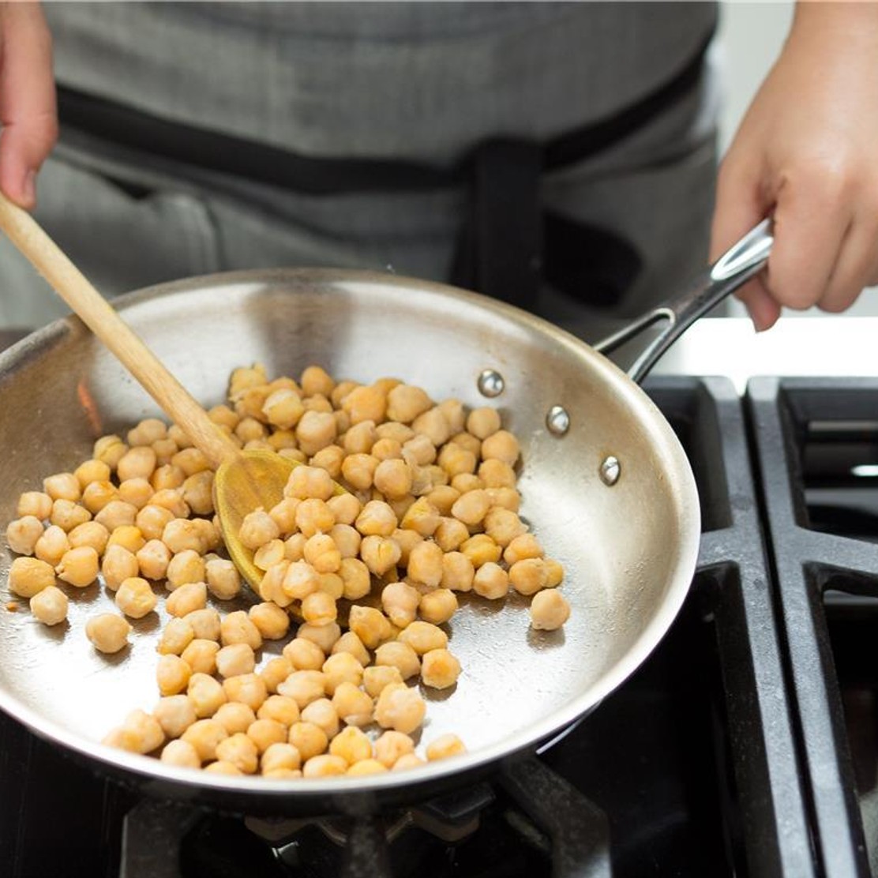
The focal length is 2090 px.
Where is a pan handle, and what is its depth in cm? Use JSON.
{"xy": [696, 298], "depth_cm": 72.7}
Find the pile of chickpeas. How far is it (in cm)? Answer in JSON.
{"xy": [313, 557], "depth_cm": 69.6}
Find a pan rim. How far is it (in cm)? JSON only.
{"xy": [322, 784], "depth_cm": 59.4}
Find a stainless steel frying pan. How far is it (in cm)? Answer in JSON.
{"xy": [343, 331], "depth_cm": 78.2}
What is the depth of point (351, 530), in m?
0.712
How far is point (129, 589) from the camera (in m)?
0.704
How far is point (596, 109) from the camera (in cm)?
89.1
